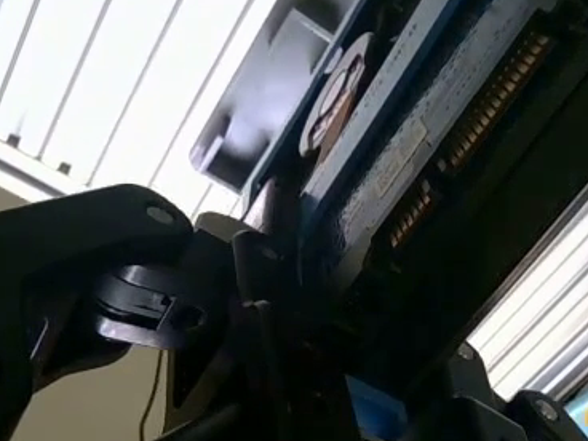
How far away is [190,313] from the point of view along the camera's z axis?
11.1 centimetres

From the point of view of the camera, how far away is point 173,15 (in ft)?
1.421

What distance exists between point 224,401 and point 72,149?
1.384ft

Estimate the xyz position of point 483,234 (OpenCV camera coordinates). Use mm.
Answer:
(31, 2, 104)

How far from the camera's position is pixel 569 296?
0.522m

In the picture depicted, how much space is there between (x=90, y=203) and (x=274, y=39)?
0.346 metres

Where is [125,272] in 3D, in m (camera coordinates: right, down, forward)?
(-0.028, 0.009, 0.104)

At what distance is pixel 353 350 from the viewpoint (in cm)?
11.5

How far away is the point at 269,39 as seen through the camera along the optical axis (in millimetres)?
433

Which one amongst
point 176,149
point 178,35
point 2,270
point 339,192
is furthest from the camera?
point 176,149

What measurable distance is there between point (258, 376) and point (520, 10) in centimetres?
7.0

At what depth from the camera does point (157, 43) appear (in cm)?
44.2

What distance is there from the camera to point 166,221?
111mm

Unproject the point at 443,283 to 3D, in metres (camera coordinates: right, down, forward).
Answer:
(0.026, 0.011, 0.108)

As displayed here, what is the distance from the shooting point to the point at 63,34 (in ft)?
1.453

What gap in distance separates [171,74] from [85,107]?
7.0 centimetres

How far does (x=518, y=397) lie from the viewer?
11.8 centimetres

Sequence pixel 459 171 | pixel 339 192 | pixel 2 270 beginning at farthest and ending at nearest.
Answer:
pixel 339 192 > pixel 459 171 > pixel 2 270

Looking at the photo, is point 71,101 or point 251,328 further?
point 71,101

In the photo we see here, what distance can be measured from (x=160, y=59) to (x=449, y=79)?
1.194 feet

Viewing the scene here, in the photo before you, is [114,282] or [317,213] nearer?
[114,282]

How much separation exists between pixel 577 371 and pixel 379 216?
524 millimetres

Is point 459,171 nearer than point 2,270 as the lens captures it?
No
